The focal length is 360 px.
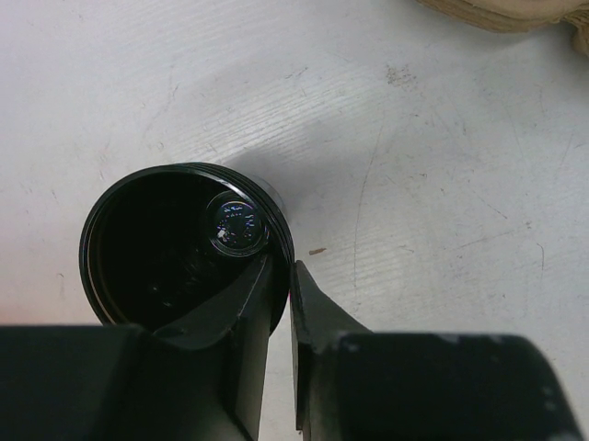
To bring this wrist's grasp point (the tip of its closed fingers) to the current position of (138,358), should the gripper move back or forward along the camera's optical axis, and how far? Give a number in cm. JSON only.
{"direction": "back", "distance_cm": 11.3}

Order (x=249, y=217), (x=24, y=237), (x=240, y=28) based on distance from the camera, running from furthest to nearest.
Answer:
(x=24, y=237) > (x=240, y=28) > (x=249, y=217)

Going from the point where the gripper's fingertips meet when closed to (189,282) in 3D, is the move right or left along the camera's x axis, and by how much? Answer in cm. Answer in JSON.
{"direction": "left", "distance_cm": 5.2}

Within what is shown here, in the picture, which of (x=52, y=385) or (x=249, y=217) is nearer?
(x=52, y=385)

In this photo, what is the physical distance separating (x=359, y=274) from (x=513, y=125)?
0.468ft

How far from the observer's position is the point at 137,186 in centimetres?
16.6

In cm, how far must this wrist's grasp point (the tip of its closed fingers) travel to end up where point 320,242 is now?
11.5

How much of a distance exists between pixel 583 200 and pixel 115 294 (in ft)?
0.958

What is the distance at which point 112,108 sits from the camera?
251 millimetres

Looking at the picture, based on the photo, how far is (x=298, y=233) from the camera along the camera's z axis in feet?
0.857

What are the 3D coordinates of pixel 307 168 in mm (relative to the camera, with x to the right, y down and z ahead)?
(11, -39, 250)

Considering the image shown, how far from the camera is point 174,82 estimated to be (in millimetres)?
244

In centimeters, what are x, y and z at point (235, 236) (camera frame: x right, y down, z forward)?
(-3.4, 0.7, 21.6)

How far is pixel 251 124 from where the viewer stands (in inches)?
9.70

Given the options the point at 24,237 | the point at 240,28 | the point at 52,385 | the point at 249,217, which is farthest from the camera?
the point at 24,237

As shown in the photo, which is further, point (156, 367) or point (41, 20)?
point (41, 20)

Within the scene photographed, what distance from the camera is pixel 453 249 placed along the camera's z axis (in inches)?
10.06

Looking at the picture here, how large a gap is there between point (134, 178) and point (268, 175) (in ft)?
0.368

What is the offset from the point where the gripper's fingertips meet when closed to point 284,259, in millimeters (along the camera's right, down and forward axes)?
(2, -3, 2)

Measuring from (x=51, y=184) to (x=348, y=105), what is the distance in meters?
0.224

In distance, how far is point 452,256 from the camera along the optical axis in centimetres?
25.7

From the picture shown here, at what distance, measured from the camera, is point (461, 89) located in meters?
0.231

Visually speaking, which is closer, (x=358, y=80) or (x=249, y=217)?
(x=249, y=217)

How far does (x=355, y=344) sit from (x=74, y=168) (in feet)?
0.945

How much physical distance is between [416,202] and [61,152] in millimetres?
257

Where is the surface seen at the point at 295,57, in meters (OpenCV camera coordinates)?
(0.002, -0.109, 0.235)

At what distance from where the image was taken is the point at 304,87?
0.238 metres
